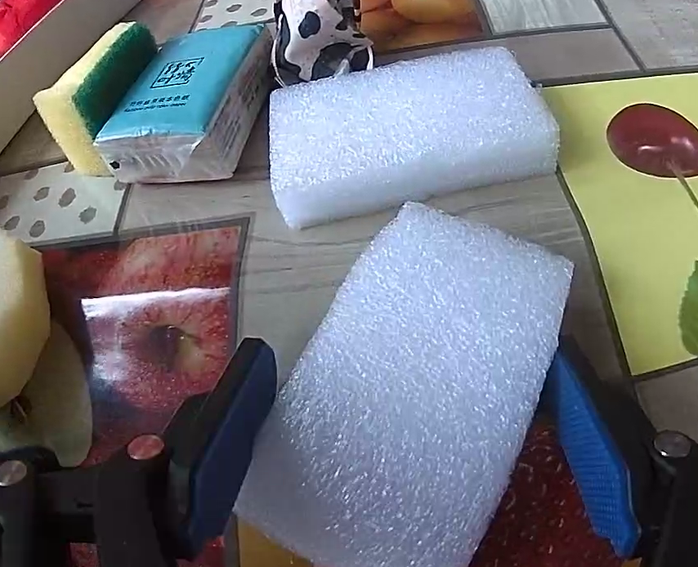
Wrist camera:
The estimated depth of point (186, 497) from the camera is 7.3 cm.
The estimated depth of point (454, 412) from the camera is 9.9 cm.
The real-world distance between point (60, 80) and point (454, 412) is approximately 18.9 cm.
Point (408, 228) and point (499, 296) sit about 3.0 cm from each other.
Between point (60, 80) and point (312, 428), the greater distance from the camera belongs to point (60, 80).
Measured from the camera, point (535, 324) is 10.6 cm away.
